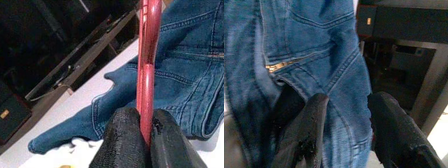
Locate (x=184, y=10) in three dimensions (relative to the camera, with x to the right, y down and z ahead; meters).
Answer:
(0.113, -0.114, 0.372)

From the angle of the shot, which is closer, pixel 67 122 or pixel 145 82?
pixel 145 82

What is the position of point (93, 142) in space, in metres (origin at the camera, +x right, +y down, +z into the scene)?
(-0.030, 0.096, 0.377)

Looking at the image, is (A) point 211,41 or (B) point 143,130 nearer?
(B) point 143,130

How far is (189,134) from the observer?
267 mm

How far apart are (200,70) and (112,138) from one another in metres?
0.33

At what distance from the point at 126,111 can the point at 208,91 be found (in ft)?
0.82

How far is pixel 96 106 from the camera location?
1.271 feet

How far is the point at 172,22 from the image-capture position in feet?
1.25

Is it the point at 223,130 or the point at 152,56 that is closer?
the point at 152,56

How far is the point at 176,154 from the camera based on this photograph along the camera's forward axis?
2.44 inches

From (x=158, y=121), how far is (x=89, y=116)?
0.31 metres

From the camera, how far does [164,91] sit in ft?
1.26

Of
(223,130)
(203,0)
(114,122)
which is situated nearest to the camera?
(114,122)

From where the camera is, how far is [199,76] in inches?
14.08

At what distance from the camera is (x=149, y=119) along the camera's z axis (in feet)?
0.26

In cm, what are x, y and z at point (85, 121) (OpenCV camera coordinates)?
(-4.2, 6.1, 37.9)

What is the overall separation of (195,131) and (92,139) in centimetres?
18.1

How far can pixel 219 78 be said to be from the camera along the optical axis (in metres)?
0.32

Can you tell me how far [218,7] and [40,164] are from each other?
352 millimetres

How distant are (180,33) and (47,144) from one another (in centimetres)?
27.9

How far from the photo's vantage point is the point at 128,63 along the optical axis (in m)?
0.42

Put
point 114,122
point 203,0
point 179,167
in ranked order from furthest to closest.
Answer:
point 203,0 > point 114,122 > point 179,167
